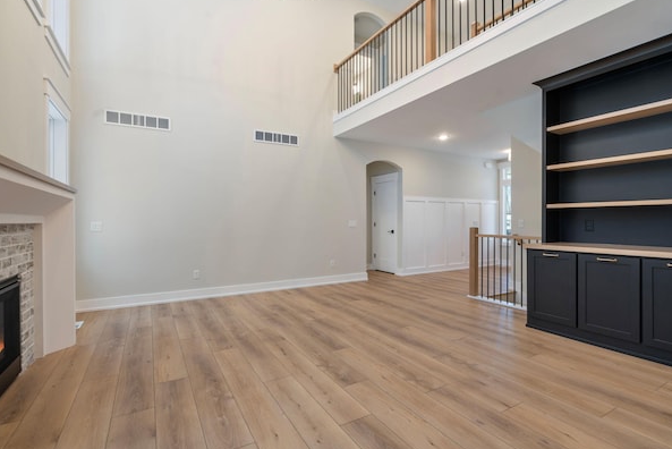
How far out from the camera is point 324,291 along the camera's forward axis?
501 cm

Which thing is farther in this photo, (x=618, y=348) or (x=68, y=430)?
(x=618, y=348)

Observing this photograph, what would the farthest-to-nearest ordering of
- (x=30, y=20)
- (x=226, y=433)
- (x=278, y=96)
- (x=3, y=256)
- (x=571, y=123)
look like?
(x=278, y=96)
(x=571, y=123)
(x=30, y=20)
(x=3, y=256)
(x=226, y=433)

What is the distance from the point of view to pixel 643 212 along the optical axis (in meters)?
2.99

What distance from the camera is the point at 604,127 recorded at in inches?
126

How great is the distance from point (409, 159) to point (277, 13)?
3605 mm

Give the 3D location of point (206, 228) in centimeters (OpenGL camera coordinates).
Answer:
(-191, -6, -467)

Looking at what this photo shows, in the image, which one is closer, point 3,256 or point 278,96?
point 3,256

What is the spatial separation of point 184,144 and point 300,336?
3.23 meters

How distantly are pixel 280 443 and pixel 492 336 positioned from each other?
2.32 m

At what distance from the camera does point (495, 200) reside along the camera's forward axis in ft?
26.2

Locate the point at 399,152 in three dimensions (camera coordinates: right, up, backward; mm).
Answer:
(1310, 1489, -6566)

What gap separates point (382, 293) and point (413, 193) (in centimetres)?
267

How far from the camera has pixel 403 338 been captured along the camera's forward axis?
299 cm

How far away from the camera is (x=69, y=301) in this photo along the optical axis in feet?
9.06

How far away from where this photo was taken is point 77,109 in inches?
156

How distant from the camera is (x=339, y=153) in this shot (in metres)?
5.84

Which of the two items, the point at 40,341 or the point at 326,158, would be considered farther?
the point at 326,158

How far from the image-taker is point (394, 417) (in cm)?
177

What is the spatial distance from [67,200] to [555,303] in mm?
4574

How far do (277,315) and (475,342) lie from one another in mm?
2148

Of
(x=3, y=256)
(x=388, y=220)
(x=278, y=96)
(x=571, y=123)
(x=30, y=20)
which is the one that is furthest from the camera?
(x=388, y=220)

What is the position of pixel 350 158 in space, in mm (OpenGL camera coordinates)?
(275, 1249, -5970)
